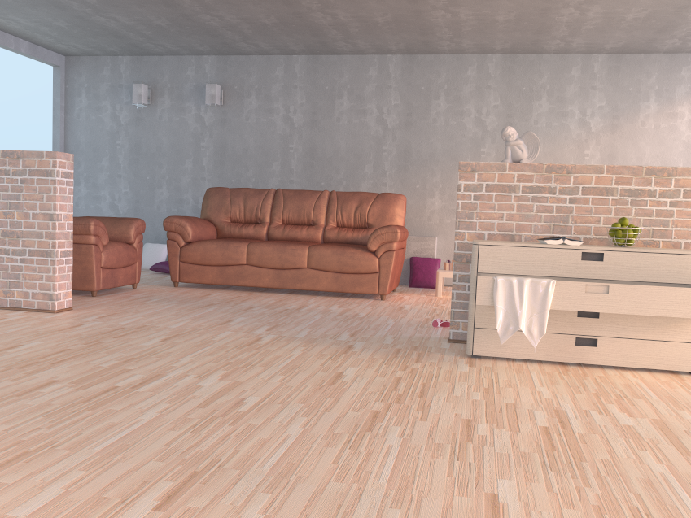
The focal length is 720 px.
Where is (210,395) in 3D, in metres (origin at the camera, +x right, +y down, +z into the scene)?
(-0.52, 0.53, 2.77)

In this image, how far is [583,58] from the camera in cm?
750

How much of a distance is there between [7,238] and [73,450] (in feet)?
10.2

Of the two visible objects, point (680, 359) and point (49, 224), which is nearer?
point (680, 359)

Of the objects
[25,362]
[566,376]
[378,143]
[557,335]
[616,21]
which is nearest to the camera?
[25,362]

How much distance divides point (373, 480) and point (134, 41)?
6.79 metres

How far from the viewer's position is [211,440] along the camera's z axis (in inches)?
87.8

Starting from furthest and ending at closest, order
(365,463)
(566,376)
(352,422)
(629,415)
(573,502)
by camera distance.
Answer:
(566,376), (629,415), (352,422), (365,463), (573,502)

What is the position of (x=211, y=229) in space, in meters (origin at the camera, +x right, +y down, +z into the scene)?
(-1.31, -0.29, 7.03)

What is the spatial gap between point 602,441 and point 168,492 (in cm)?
144

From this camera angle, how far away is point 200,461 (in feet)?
6.68

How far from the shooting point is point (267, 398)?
2766mm

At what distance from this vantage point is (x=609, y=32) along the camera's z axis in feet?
21.8

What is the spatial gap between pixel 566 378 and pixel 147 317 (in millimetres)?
2683

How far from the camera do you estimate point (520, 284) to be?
11.5ft

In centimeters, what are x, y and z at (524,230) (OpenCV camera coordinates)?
(102, -16, 414)

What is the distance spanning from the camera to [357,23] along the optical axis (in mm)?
6653

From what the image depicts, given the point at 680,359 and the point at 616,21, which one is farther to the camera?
the point at 616,21

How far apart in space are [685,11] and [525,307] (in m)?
3.80

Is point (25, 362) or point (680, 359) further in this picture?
point (680, 359)

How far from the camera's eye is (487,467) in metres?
2.10

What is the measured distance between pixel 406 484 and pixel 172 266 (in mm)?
4984

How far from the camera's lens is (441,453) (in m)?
2.21
